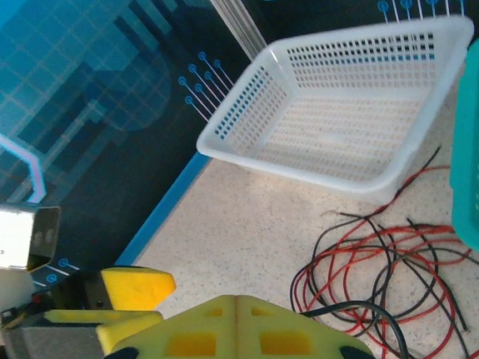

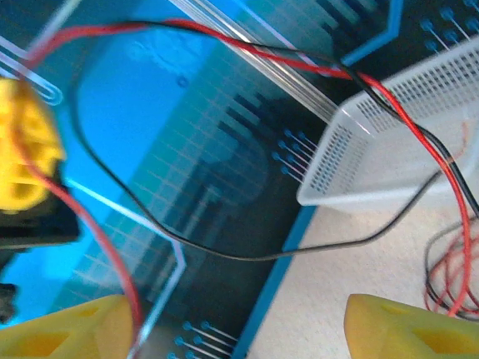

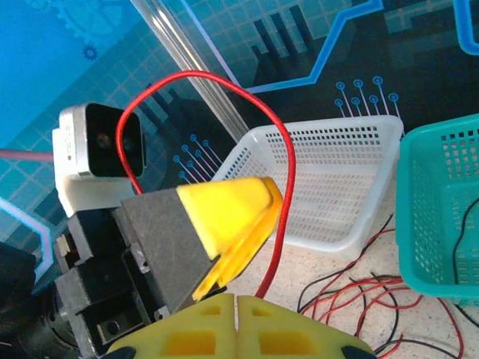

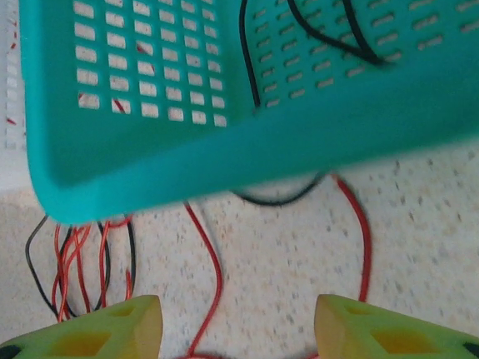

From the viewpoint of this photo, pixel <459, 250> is 5.0 inches away.
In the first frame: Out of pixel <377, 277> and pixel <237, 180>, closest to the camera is pixel <377, 277>.
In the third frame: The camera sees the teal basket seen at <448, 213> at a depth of 19.0 inches.
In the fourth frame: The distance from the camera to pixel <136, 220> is 9.9 inches.
